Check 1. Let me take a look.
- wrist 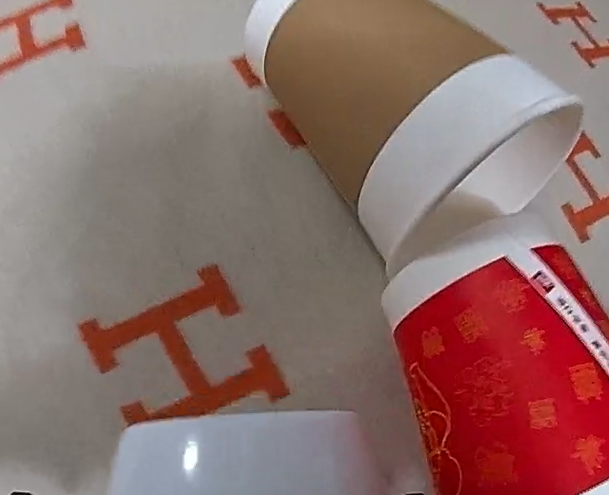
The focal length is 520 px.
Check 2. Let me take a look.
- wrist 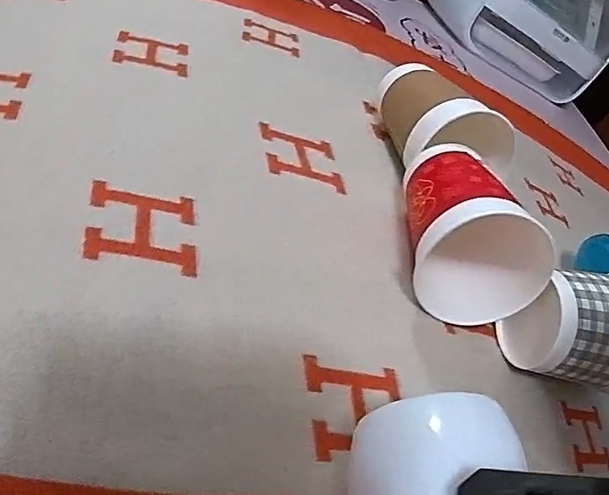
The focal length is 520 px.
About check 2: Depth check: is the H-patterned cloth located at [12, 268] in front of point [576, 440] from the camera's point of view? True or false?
True.

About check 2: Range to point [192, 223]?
The depth is 8.5 inches.

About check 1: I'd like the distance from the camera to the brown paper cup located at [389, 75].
Close to 4.1 inches.

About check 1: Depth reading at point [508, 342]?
Its depth is about 3.8 inches.

